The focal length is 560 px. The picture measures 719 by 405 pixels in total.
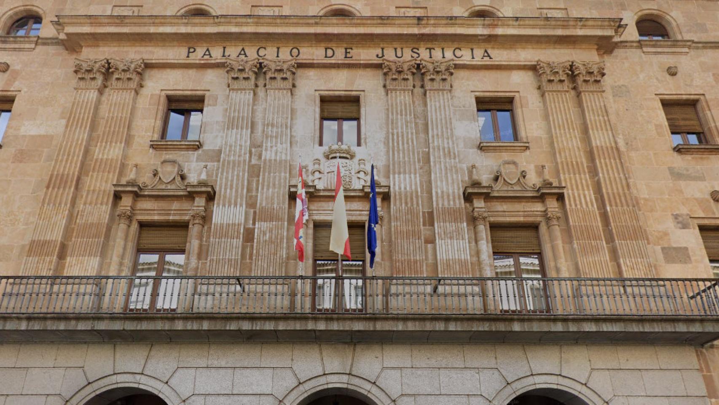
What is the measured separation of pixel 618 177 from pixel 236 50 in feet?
40.5

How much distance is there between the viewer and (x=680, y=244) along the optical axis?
15742mm

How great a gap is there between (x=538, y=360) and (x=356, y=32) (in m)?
11.2

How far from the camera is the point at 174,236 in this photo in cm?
1574

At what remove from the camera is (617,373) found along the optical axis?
13055 mm

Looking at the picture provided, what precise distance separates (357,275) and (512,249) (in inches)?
174

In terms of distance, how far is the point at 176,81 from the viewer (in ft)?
58.5

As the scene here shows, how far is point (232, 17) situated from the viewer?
18.0 meters

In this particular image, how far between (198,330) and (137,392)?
2.51 meters

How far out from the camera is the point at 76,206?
623 inches

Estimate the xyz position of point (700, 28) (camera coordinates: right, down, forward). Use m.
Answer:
(11.85, -6.05, 19.47)

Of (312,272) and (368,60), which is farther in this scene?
(368,60)

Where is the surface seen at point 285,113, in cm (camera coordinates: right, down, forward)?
(-224, -268, 1691)

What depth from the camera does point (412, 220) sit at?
607 inches

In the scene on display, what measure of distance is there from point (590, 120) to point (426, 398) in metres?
9.78

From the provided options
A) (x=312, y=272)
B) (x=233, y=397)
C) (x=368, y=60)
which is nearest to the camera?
(x=233, y=397)

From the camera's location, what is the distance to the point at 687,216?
16.2 metres

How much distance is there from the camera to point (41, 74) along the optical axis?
18203mm

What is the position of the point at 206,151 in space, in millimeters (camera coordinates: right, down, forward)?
(-4544, -1510, 16672)

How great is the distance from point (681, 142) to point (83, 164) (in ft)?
60.1

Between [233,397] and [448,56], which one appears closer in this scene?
[233,397]

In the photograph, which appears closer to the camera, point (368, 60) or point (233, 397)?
point (233, 397)

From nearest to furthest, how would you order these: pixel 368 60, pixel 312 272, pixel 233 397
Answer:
pixel 233 397, pixel 312 272, pixel 368 60
